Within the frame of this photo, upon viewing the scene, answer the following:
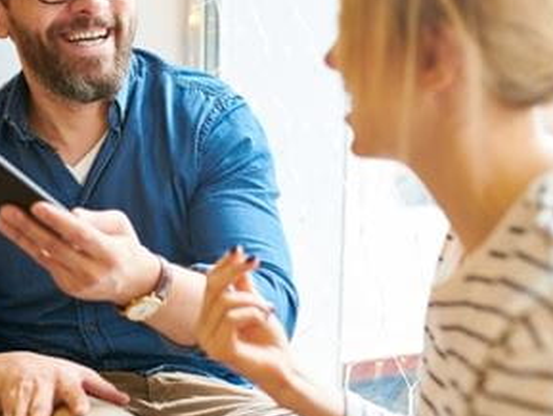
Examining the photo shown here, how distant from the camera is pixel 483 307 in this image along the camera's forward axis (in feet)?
2.46

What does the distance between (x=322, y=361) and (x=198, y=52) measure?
24.4 inches

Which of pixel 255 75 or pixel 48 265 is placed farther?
pixel 255 75

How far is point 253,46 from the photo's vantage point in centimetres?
201

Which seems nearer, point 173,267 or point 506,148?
point 506,148

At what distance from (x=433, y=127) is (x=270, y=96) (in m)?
1.23

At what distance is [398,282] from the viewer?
5.74 feet

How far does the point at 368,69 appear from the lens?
2.57 feet

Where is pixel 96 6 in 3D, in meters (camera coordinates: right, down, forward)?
(-0.25, -0.28, 1.47)

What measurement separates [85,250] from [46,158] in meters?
0.38

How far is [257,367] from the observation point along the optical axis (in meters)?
0.93

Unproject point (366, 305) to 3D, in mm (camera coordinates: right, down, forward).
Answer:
(150, 164, 1847)

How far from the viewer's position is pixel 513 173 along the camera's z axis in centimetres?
79

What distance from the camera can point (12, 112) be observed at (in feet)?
4.90

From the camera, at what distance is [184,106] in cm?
155

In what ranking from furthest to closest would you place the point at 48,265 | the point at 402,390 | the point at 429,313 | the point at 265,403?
the point at 402,390 → the point at 265,403 → the point at 48,265 → the point at 429,313

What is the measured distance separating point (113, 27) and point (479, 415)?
920 mm

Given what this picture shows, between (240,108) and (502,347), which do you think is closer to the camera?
(502,347)

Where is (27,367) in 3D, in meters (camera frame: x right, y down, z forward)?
(-0.29, 0.18, 1.24)

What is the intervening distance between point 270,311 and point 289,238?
1.06 meters

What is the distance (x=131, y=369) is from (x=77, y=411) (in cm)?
26

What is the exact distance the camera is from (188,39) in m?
2.06

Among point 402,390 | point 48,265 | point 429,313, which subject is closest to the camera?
point 429,313
